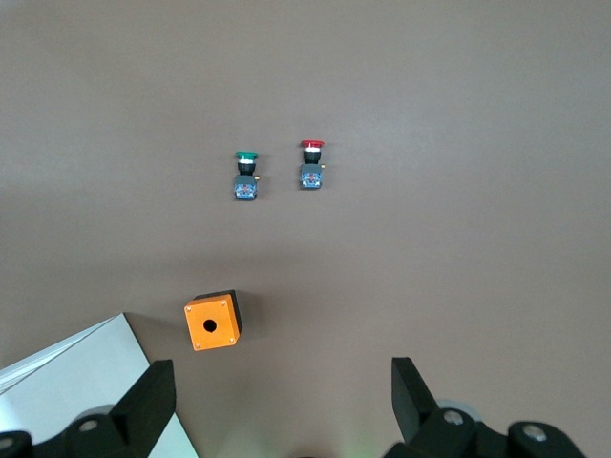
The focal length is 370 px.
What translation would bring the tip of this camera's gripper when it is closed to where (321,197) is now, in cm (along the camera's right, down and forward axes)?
(3.4, -11.7, 47.3)

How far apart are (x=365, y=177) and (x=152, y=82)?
395 millimetres

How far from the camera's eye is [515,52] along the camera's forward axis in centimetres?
59.8

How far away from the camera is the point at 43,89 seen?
62.5 centimetres

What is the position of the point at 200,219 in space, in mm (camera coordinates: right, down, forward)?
(-189, -19, 648)

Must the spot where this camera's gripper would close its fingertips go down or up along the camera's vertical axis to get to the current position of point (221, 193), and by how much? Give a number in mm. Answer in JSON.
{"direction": "up", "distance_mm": 124}

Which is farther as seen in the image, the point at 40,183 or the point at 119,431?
the point at 40,183

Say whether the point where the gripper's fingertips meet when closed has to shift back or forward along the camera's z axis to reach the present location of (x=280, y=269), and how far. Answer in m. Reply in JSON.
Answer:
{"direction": "forward", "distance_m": 0.491}

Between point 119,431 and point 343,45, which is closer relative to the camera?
point 119,431

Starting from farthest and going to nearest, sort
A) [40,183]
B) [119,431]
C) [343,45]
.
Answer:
[40,183]
[343,45]
[119,431]

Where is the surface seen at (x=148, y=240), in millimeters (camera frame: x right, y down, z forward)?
(-283, 18, 655)

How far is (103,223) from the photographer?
0.653 metres

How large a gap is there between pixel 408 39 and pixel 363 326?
0.494m

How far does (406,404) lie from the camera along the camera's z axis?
0.128m

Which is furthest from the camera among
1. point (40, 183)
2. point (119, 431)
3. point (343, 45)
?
point (40, 183)

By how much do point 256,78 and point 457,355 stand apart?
1.974 ft

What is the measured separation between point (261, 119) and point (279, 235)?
199 mm

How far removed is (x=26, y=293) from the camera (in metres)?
0.671

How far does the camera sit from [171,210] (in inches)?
25.46

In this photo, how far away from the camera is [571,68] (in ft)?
1.966

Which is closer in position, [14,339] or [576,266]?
[576,266]

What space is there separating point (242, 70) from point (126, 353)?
1.699 ft

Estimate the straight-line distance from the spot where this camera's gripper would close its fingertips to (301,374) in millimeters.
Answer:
555

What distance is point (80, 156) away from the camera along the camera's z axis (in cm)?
63.9

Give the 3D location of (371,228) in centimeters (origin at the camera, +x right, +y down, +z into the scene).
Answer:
(11.1, -0.3, 64.2)

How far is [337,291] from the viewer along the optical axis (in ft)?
2.156

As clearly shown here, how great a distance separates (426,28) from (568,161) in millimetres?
328
